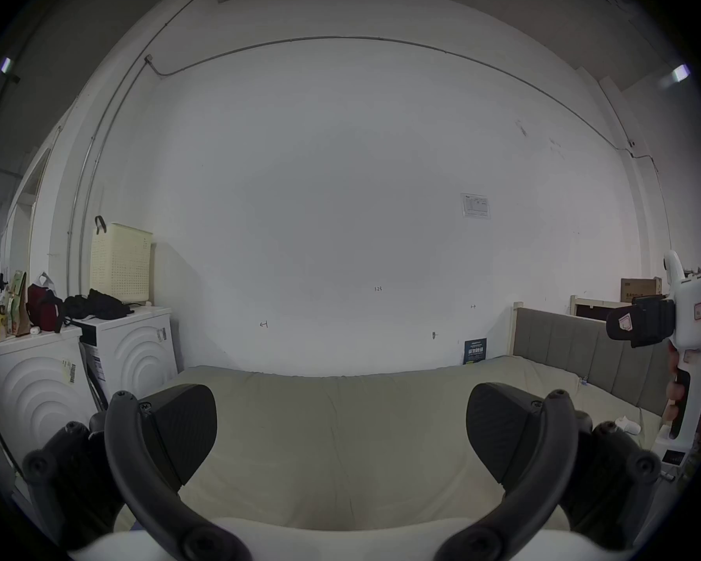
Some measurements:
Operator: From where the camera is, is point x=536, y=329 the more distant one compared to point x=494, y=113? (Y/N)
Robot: N.
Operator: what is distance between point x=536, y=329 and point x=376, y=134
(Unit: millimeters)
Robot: ~1534 millimetres
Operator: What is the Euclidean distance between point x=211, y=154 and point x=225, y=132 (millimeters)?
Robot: Close to 190 millimetres.
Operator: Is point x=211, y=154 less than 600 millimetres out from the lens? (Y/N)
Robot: N.
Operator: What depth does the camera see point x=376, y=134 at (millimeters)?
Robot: I'd say 1209 millimetres.
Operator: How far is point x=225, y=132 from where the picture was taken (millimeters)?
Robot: It's 1159 millimetres away.
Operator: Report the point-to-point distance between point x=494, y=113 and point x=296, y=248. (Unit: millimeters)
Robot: Best guess: 1917 millimetres.
